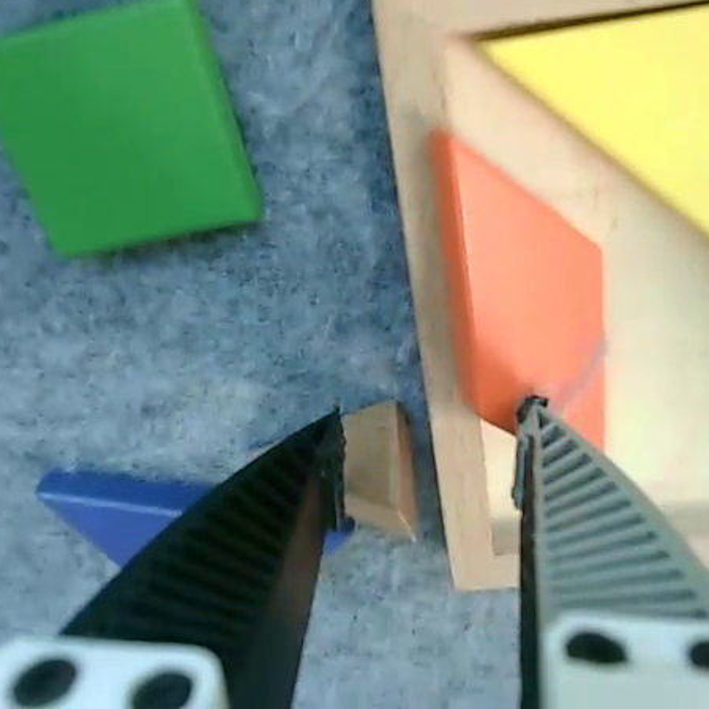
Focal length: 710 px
[request] Depth reading at the green square @ x=109, y=109? No need to be exact.
[reply] 0.11 m.
[request] Can I get the width of the green square @ x=109, y=109? No need to be exact.
[reply] 0.04 m.
